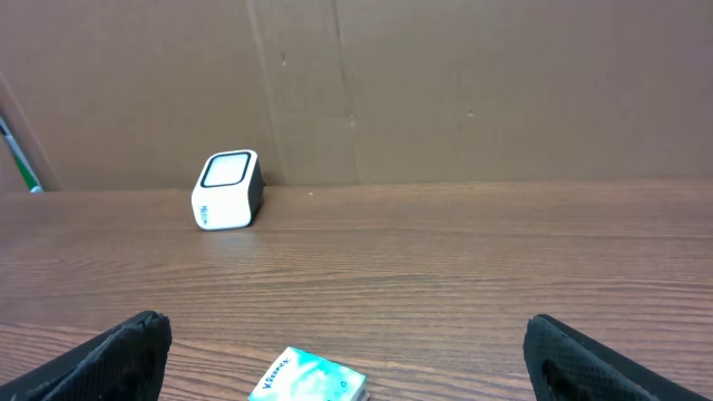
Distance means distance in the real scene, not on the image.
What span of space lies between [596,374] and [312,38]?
0.584 meters

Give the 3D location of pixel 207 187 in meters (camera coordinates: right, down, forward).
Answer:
(-0.223, -0.017, 0.552)

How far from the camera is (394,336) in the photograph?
12.89 inches

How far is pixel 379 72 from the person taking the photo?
0.564 metres

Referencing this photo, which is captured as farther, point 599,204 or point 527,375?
point 599,204

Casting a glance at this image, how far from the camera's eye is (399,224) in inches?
20.00

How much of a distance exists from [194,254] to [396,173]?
347mm

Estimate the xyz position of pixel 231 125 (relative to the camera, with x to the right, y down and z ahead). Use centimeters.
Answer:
(-22.8, -13.8, 67.4)

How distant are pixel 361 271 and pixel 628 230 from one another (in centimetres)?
32.2

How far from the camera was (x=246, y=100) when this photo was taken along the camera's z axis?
0.643 metres

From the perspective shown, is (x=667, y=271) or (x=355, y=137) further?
(x=355, y=137)

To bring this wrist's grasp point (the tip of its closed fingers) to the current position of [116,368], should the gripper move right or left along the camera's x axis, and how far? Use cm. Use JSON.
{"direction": "left", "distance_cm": 4.9}

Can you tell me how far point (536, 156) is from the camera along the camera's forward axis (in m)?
0.562

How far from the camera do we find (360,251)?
45.9 cm

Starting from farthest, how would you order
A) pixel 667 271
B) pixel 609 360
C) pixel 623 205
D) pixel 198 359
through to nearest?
pixel 623 205, pixel 667 271, pixel 198 359, pixel 609 360

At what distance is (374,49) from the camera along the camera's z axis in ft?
1.805

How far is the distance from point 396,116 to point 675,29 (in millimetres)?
371

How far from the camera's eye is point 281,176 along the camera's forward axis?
0.696m

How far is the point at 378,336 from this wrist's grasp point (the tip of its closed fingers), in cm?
25.3

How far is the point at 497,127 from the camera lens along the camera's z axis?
21.94 inches

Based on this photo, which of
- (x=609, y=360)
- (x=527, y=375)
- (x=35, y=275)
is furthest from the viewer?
(x=35, y=275)

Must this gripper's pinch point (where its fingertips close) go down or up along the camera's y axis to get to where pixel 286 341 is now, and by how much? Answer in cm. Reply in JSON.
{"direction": "down", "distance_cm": 9.9}

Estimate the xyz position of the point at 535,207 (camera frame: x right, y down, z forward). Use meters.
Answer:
(0.254, 0.012, 0.502)

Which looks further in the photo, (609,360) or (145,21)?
(145,21)

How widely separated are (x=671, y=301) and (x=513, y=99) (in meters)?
0.323

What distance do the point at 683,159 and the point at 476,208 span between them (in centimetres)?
30.6

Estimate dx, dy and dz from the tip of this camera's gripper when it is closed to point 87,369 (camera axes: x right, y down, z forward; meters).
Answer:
(-0.049, -0.003, -0.028)
